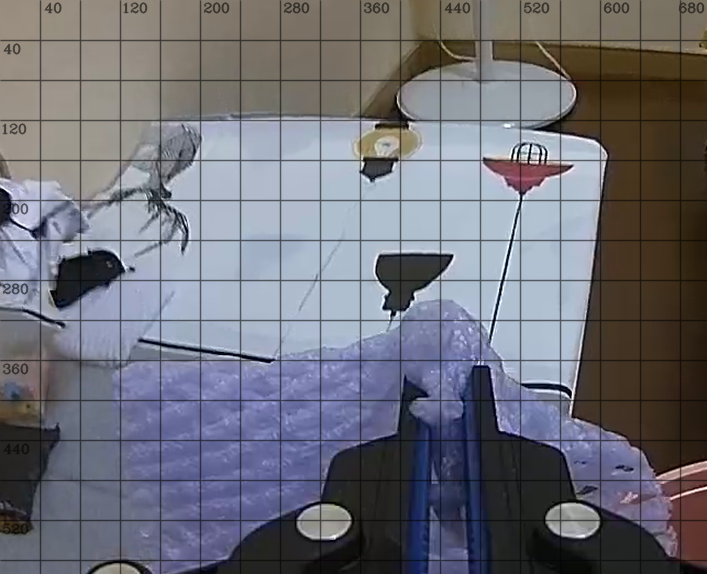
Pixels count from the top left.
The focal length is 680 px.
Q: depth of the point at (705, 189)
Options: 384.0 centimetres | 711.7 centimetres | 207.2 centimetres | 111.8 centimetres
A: 111.8 centimetres
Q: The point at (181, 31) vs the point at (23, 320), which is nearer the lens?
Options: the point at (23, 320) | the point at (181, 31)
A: the point at (23, 320)
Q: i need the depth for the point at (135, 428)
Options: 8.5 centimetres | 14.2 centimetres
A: 14.2 centimetres
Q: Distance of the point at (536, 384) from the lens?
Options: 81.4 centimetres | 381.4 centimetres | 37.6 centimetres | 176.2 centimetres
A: 37.6 centimetres
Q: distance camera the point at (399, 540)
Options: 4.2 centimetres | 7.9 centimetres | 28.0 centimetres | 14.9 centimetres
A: 7.9 centimetres
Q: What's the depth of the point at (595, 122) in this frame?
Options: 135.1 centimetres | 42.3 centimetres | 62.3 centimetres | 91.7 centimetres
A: 135.1 centimetres
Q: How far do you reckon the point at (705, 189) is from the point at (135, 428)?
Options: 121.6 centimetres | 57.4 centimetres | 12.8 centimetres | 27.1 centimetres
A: 121.6 centimetres
